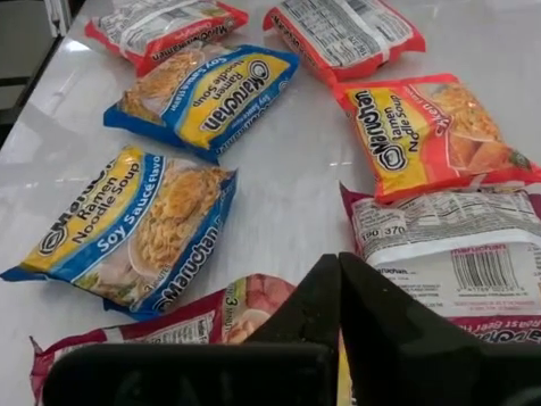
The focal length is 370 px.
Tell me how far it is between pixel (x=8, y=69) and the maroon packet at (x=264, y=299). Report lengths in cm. 287.6 cm
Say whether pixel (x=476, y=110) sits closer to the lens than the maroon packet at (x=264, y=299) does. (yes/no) No
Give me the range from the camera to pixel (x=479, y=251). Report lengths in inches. 7.4 in
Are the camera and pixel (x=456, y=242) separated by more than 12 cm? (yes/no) Yes
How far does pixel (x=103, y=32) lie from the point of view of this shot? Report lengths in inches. 16.1 in
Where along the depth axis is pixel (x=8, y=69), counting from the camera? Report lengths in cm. 239.9 cm
